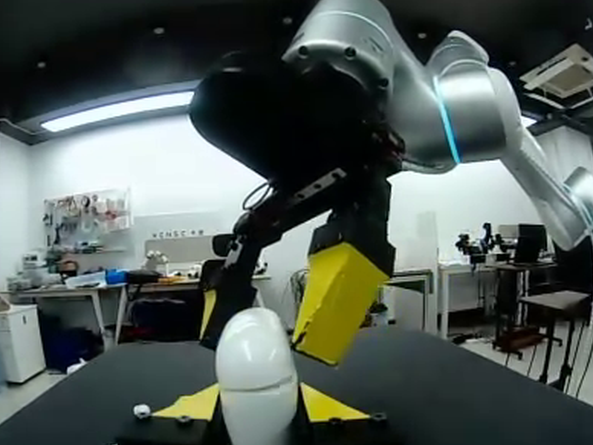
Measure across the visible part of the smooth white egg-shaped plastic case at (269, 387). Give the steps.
True size ≈ 2.6 cm
Opposite edges: (218, 395), (299, 383)
Size in the image = sqrt((299 - 218)^2 + (395 - 383)^2) = 82 px
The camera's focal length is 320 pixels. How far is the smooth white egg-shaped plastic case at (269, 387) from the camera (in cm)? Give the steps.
Distance from the camera = focal length * true size / size in the image = 320 * 2.6 / 82 = 10.1 cm
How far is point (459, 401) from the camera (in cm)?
31.4
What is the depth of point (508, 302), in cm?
251.9
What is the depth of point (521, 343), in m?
2.198
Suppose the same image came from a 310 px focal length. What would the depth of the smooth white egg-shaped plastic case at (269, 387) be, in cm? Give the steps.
Distance from the camera = focal length * true size / size in the image = 310 * 2.6 / 82 = 9.8 cm
